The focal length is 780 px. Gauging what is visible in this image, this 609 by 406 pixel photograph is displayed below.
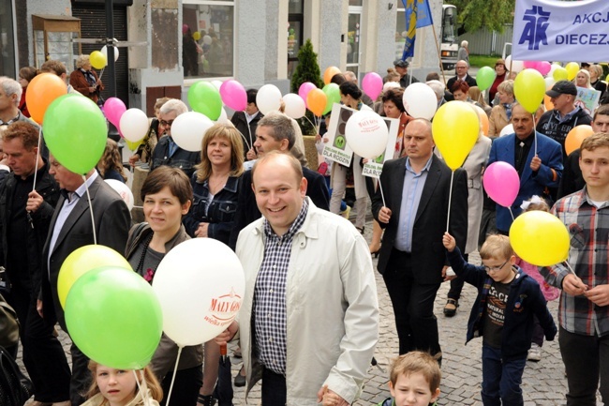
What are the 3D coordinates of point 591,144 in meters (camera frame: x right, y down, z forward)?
(1.58, -0.32, 4.30)

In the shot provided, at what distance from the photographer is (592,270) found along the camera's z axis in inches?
171

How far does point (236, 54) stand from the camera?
58.6ft

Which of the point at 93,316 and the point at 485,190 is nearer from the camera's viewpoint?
the point at 93,316

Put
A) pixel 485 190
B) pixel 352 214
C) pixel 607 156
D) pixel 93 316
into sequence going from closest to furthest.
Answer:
1. pixel 93 316
2. pixel 607 156
3. pixel 485 190
4. pixel 352 214

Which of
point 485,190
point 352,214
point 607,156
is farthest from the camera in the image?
point 352,214

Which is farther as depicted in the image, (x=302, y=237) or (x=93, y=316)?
(x=302, y=237)

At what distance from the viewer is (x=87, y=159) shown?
4523 mm

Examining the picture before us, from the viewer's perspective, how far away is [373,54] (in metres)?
23.0

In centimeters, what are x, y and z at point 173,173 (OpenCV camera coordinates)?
(-73, -16, 435)

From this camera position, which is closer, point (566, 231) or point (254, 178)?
point (254, 178)

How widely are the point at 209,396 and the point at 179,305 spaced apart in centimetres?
202

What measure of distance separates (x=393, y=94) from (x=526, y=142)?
186 centimetres

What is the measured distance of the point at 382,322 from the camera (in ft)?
23.8

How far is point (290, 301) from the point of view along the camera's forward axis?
11.6 feet

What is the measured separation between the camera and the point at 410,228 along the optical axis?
550 centimetres

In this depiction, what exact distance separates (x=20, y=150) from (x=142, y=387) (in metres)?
2.61

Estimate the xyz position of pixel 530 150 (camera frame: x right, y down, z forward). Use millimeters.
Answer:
(1960, -455, 6754)

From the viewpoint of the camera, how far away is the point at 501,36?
5456cm

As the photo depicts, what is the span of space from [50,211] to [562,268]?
10.9 ft

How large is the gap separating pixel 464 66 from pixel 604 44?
27.9 ft

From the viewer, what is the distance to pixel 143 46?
15.6 m

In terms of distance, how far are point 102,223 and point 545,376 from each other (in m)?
3.65
